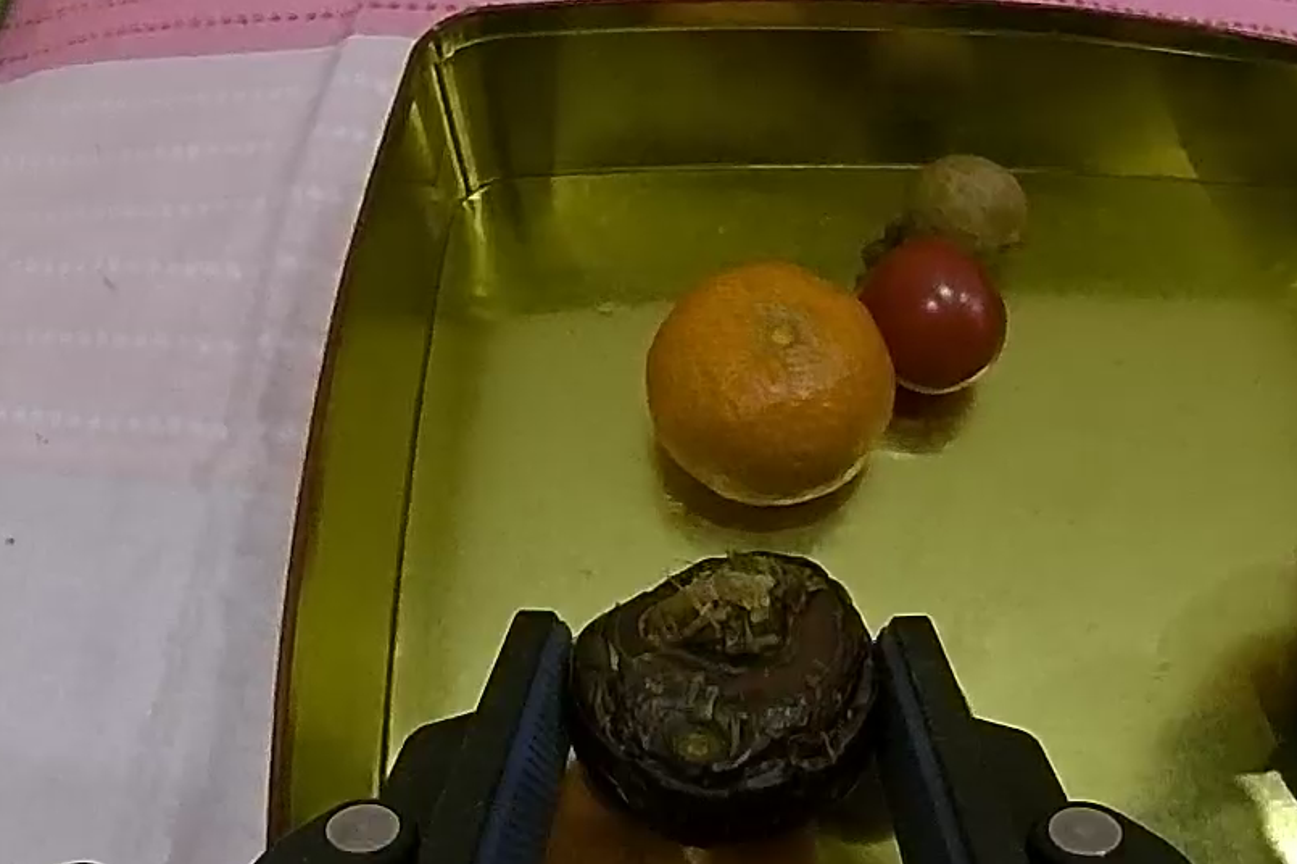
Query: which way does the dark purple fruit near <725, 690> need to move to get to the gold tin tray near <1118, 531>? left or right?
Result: Right
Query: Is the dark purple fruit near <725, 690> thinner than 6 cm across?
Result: Yes
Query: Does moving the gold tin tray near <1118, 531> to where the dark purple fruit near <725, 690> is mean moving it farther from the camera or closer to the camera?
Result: Closer
